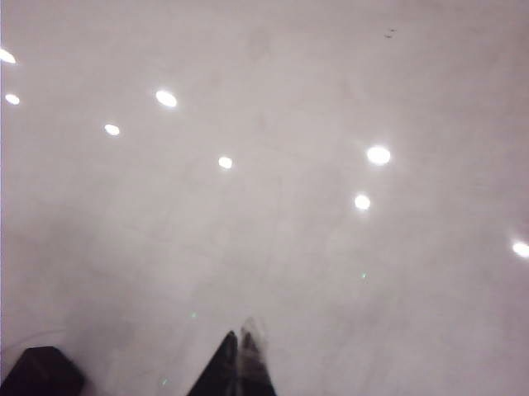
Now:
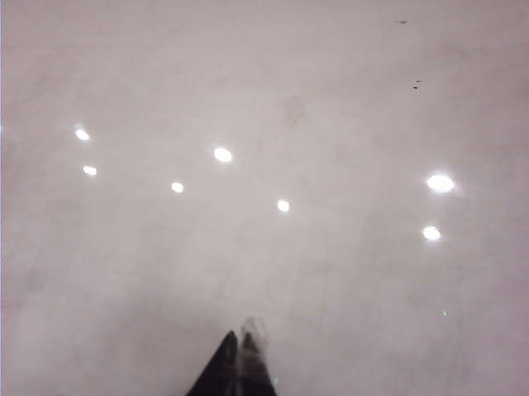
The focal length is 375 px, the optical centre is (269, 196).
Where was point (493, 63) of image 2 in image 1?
[467, 23]
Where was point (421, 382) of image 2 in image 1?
[360, 333]
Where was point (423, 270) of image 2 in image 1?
[374, 225]
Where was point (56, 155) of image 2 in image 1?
out of view
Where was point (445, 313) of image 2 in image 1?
[389, 269]
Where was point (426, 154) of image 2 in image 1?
[390, 109]
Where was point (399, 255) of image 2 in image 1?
[352, 209]
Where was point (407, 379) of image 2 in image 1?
[347, 329]
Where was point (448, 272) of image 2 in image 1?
[397, 229]
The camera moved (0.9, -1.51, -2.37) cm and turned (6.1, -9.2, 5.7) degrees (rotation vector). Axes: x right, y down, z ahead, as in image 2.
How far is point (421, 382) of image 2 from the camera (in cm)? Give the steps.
In image 1: (360, 333)
Lens distortion: small
Without the rotation = (360, 333) rotated by (-6.1, 9.2, -5.7) degrees = (450, 376)
Disparity in x = 450 − 421 = 29 px
Pixels from centre = 450 − 269 = 181 px
Depth = (focal length × move right − pixels from centre × move ahead) / disparity = (375 × 0.9 − 181 × (-2.37)) / 29 = (337.5 − (-428.97)) / 29 = 766.47 / 29 = 26.4 cm
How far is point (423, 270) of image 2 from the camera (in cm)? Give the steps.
In image 1: (374, 225)
Lens distortion: small
Without the rotation = (374, 225) rotated by (-6.1, 9.2, -5.7) degrees = (449, 254)
Disparity in x = 449 − 423 = 26 px
Pixels from centre = 449 − 269 = 180 px
Depth = (focal length × move right − pixels from centre × move ahead) / disparity = (375 × 0.9 − 180 × (-2.37)) / 26 = (337.5 − (-426.6)) / 26 = 764.1 / 26 = 29.4 cm
